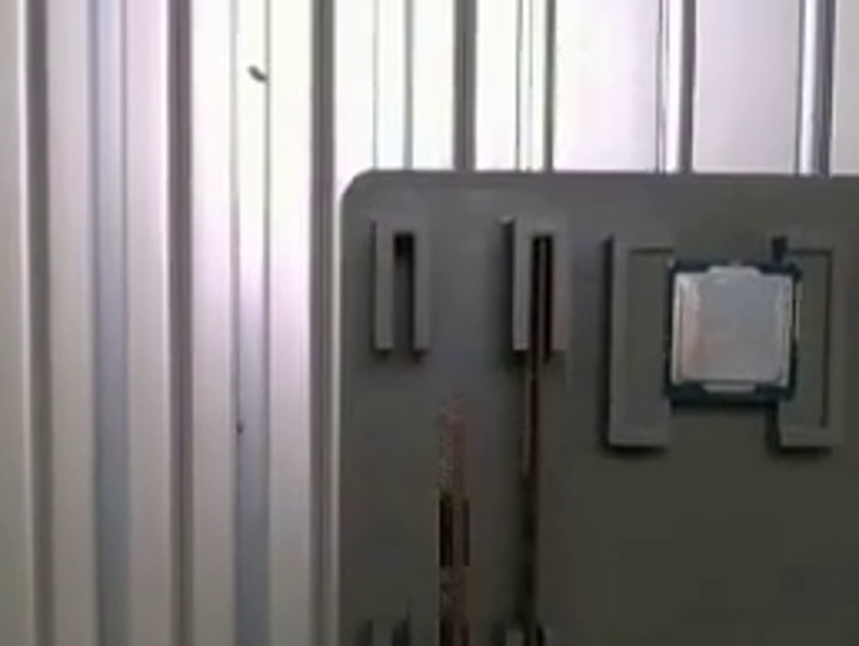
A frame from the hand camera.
The small square silver processor chip measures 3.3 cm across.
The camera sees the small square silver processor chip at a depth of 35.1 cm.
